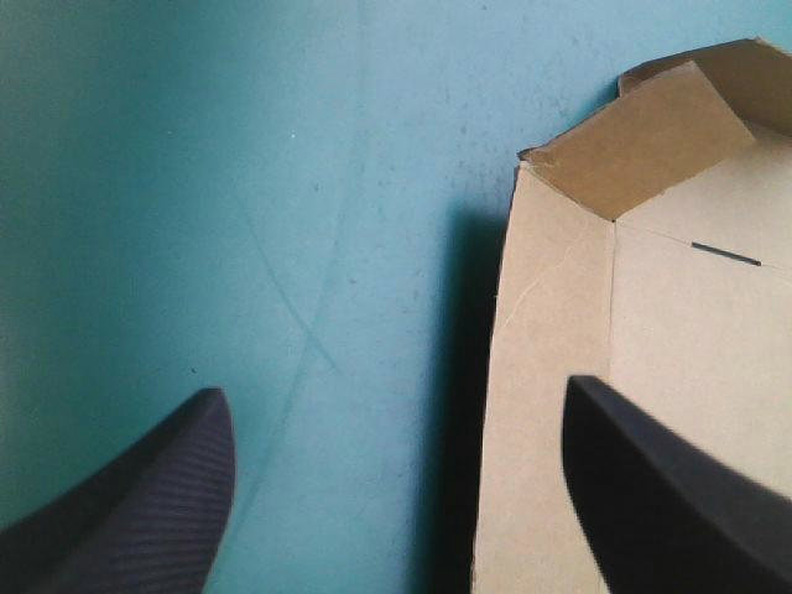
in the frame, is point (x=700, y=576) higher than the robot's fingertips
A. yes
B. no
B.
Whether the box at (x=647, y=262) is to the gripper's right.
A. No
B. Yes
B.
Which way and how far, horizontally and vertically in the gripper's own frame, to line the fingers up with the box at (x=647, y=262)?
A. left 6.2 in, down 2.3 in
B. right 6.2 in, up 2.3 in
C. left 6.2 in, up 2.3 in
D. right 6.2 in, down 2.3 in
D.
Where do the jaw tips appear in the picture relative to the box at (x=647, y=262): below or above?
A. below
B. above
A.
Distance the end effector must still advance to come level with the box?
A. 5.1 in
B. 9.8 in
B.
